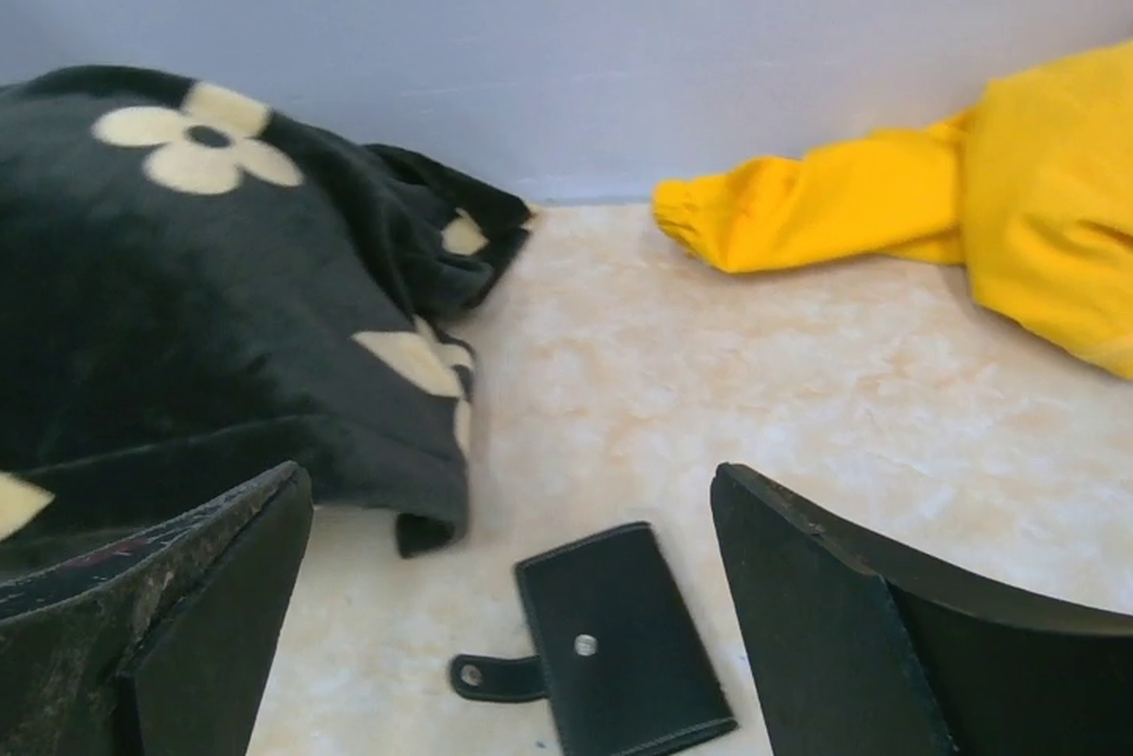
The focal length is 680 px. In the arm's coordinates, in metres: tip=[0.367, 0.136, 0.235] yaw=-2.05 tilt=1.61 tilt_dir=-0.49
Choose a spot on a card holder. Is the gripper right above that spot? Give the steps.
Card holder: pixel (622, 673)
Where the gripper would land: (613, 734)
Offset right in the picture ≈ 0.007 m
Offset up in the picture ≈ 0.025 m
Picture right, in the arm's axes = (cos(yaw), sin(yaw)) = (cos(-2.05), sin(-2.05)) = (-0.461, -0.887)
Picture up, in the arm's axes = (-sin(yaw), cos(yaw)) = (0.887, -0.461)
Move = offset right * picture right + offset up * picture up = 0.007 * (-0.461, -0.887) + 0.025 * (0.887, -0.461) = (0.019, -0.018) m
Target = tip + move = (0.367, 0.136) + (0.019, -0.018) = (0.386, 0.118) m
Length of the move = sqrt(0.019^2 + (-0.018)^2) = 0.026 m
Lined up (within 0.02 m)? 0.026 >= 0.02, so no
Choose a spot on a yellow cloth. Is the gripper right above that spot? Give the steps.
Yellow cloth: pixel (1053, 172)
Where the gripper would land: (613, 734)
Offset right in the picture ≈ 0.275 m
Offset up in the picture ≈ 0.250 m
Picture right, in the arm's axes = (cos(yaw), sin(yaw)) = (cos(-2.05), sin(-2.05)) = (-0.461, -0.887)
Picture up, in the arm's axes = (-sin(yaw), cos(yaw)) = (0.887, -0.461)
Move = offset right * picture right + offset up * picture up = 0.275 * (-0.461, -0.887) + 0.250 * (0.887, -0.461) = (0.095, -0.359) m
Target = tip + move = (0.367, 0.136) + (0.095, -0.359) = (0.462, -0.223) m
Length of the move = sqrt(0.095^2 + (-0.359)^2) = 0.371 m
Lined up (within 0.02 m)? 0.371 >= 0.02, so no
